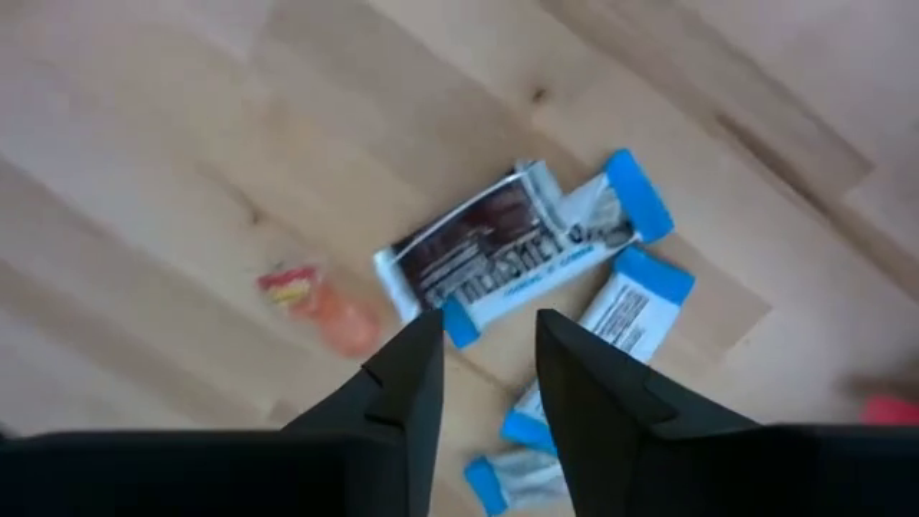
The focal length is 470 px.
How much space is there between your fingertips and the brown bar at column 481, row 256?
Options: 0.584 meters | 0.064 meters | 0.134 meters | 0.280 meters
0.064 meters
